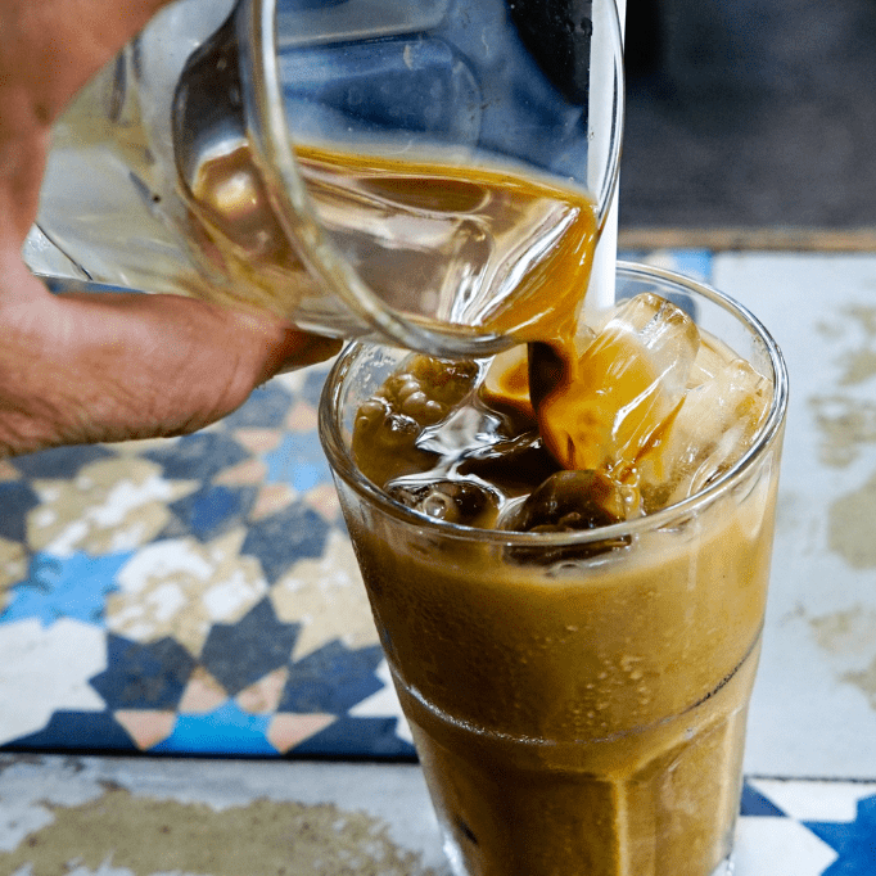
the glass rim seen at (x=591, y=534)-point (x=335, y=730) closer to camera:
The glass rim seen at (x=591, y=534)
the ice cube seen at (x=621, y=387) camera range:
33.8 cm
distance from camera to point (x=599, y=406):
33.5 cm
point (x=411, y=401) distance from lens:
35.4 cm
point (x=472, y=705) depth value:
34.2 cm
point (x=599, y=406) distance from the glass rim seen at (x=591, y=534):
3.7 cm
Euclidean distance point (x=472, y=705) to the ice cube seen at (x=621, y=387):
6.7 cm
